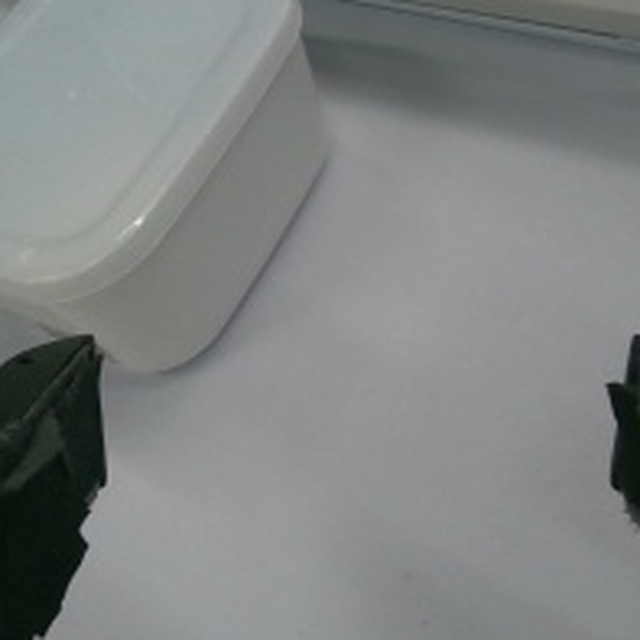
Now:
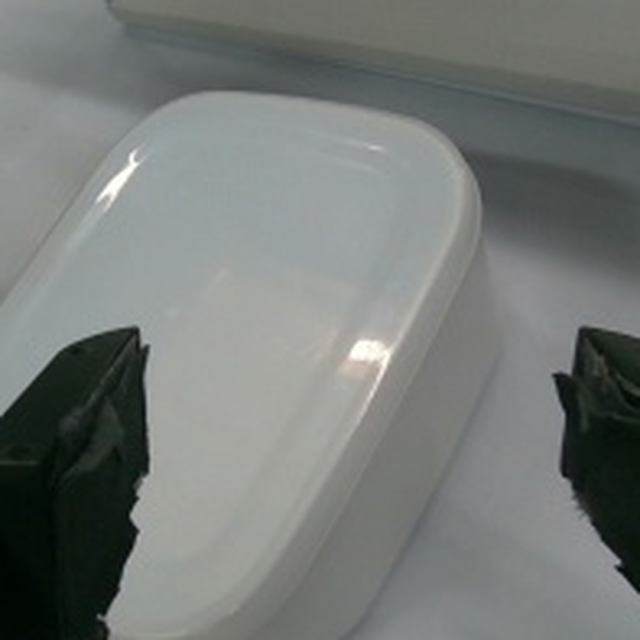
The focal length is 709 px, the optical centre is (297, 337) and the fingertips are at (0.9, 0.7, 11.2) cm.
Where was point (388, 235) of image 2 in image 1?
[232, 32]
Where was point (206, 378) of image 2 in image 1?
[92, 133]
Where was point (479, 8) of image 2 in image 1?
out of view
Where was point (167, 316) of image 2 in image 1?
[66, 98]
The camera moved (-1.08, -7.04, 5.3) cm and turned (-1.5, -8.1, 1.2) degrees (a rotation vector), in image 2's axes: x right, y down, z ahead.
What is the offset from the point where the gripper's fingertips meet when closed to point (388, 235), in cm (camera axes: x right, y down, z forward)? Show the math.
Match in image 1: (232, 32)
Lens distortion: small
With the camera's turn undone = (232, 32) rotated by (1.5, 8.1, -1.2) degrees = (326, 11)
Shift in y = 11 - 235 = -224 px
Pixels from centre = 11 - 337 = -326 px
Depth = (focal length * move down - pixels from centre * move ahead) / shift = (709 * (-7.04) - (-326) * 5.3) / (-224) = (-4991.36 - (-1727.8)) / (-224) = -3263.56 / (-224) = 14.6 cm
Right of the camera = (x - centre x) * depth / focal length = (388 - 297) * 14.6 / 709 = 1.9 cm
Down from the camera = (y - centre y) * depth / focal length = (235 - 337) * 14.6 / 709 = -2.1 cm
From the fingertips = (right, down, depth) - fingertips = (1.9, -2.1, 14.6) - (0.9, 0.7, 11.2) = (1.0, -2.8, 3.4) cm
Would closing now pinch that exact spot? no
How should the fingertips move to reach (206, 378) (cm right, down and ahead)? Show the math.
Match in image 1: (92, 133)
Lens distortion: small
With the camera's turn undone = (92, 133) rotated by (1.5, 8.1, -1.2) degrees = (192, 122)
Shift in y = 122 - 378 = -256 px
Pixels from centre = 122 - 337 = -215 px
Depth = (focal length * move down - pixels from centre * move ahead) / shift = (709 * (-7.04) - (-215) * 5.3) / (-256) = (-4991.36 - (-1139.5)) / (-256) = -3851.86 / (-256) = 15.0 cm
Right of the camera = (x - centre x) * depth / focal length = (206 - 297) * 15.0 / 709 = -1.9 cm
Down from the camera = (y - centre y) * depth / focal length = (378 - 337) * 15.0 / 709 = 0.9 cm
From the fingertips = (right, down, depth) - fingertips = (-1.9, 0.9, 15.0) - (0.9, 0.7, 11.2) = (-2.8, 0.2, 3.8) cm
Would closing now pinch that exact spot? no
